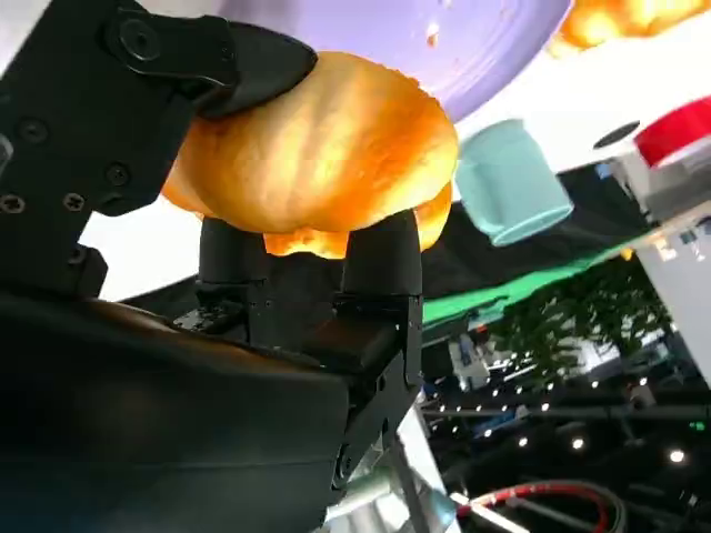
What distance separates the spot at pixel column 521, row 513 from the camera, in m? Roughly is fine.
4.9 m

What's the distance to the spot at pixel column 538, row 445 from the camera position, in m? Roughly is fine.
5.0 m

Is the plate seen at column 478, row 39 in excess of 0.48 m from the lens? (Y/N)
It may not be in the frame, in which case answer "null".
N

